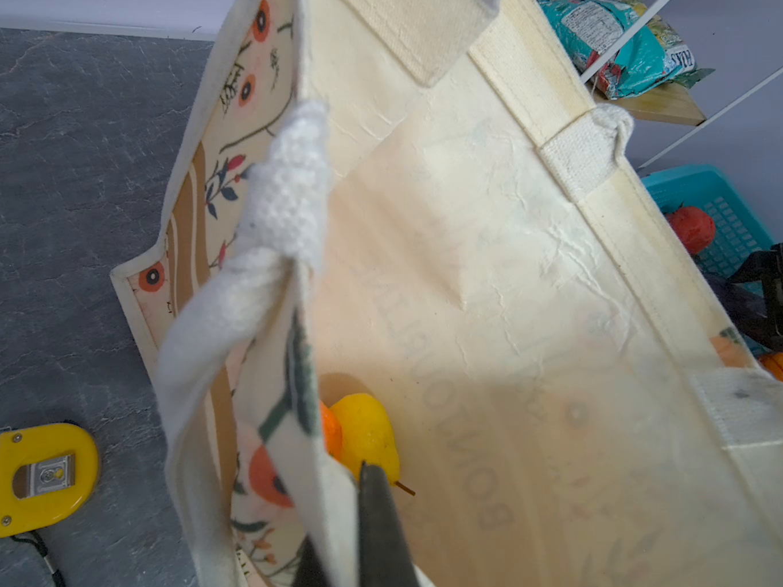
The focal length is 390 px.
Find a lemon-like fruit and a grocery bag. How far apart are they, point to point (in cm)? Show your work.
Lemon-like fruit: at (360, 413), depth ≈ 28.3 cm
Grocery bag: at (417, 241), depth ≈ 25.6 cm
Offset in the image plane ≈ 12.1 cm
Depth offset = 28.3 − 25.6 = 2.7 cm
Distance = √(offset in the image plane² + depth offset²) = √(12.1² + 2.7²) = 12.4 cm
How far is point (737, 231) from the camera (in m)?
0.583
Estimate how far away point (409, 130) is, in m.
0.204
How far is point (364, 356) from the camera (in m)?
0.308
